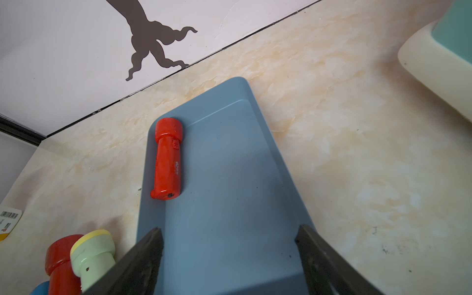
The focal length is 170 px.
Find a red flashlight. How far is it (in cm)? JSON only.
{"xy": [166, 191], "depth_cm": 22.7}
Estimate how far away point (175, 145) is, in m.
0.27
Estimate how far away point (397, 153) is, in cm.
16.9
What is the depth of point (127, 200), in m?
0.28
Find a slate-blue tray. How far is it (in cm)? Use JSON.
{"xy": [235, 216], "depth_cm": 20.0}
